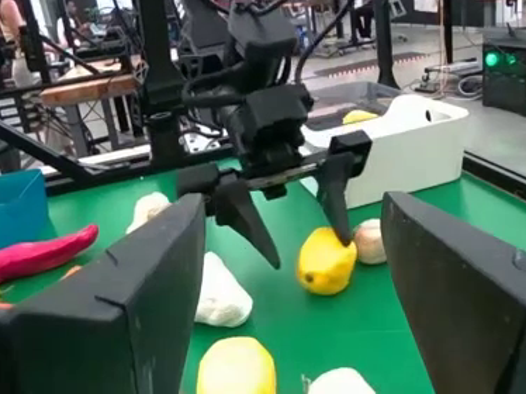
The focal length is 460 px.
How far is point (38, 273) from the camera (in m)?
0.499
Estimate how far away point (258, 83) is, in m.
0.432
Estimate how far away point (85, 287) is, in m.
0.064
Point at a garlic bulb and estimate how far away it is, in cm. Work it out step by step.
Pixel: (369, 241)
Edge pixels: (364, 221), (372, 263)
Size in pixels = sqrt((372 - 364)^2 + (263 - 221)^2) = 43 px
Actual size ≈ 3.8 cm
Distance = focal length * actual size / size in pixels = 460 * 3.8 / 43 = 40.7 cm
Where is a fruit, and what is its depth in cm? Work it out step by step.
Pixel: (325, 265)
Edge pixels: (316, 293), (334, 234)
Size in pixels = sqrt((334 - 316)^2 + (293 - 234)^2) = 62 px
Actual size ≈ 5.2 cm
Distance = focal length * actual size / size in pixels = 460 * 5.2 / 62 = 38.6 cm
